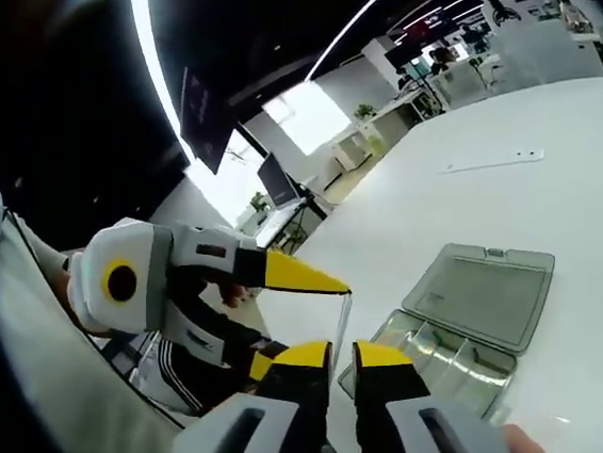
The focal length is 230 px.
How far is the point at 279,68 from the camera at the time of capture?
11.414 ft

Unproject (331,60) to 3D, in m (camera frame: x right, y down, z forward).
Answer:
(0.553, -4.005, 4.282)

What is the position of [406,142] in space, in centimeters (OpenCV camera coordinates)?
(48.0, -40.8, 92.6)

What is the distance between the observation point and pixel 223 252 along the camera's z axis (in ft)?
0.445

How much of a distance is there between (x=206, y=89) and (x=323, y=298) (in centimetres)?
78.2

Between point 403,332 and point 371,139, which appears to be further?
point 371,139

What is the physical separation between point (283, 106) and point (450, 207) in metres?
4.930

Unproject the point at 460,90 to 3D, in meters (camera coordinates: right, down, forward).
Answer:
(1.442, -1.363, 1.450)

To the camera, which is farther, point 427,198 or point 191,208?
point 191,208

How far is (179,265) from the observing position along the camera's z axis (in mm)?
142

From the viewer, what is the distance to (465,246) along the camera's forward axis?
0.782ft

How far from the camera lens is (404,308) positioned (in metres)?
0.239

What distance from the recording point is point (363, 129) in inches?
150.18

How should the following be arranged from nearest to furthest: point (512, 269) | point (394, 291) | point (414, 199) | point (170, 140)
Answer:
1. point (512, 269)
2. point (394, 291)
3. point (414, 199)
4. point (170, 140)

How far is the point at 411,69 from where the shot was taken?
121.60 inches

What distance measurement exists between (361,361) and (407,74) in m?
4.823

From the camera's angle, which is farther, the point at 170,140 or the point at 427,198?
the point at 170,140

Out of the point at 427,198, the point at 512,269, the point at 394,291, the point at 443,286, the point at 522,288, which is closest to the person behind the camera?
the point at 522,288

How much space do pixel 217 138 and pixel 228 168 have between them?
3.503m

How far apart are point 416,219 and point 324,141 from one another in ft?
15.392

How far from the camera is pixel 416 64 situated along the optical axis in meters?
2.880

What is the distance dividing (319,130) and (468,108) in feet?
14.169

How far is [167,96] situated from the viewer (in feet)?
5.359
